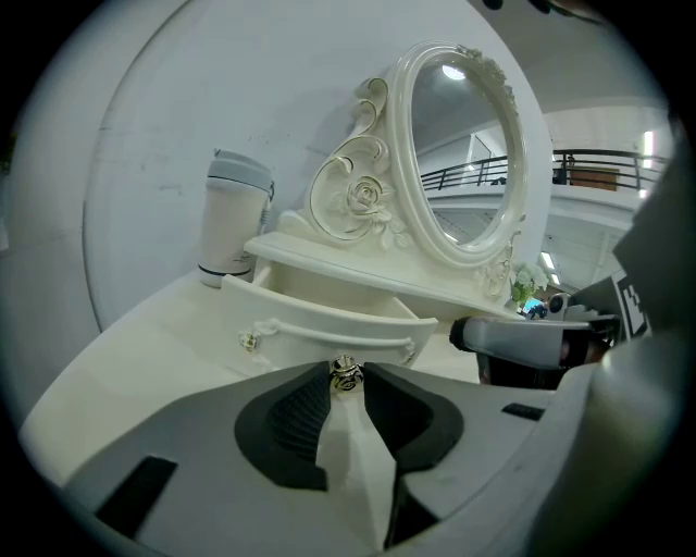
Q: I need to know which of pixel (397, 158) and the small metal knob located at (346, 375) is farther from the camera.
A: pixel (397, 158)
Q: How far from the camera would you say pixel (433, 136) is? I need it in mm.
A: approximately 3292 millimeters
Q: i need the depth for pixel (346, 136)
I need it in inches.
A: approximately 10.2 inches
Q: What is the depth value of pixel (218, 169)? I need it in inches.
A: approximately 5.6 inches
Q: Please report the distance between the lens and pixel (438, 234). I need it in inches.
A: approximately 12.1 inches
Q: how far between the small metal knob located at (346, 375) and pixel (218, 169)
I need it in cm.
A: approximately 25.1 centimeters
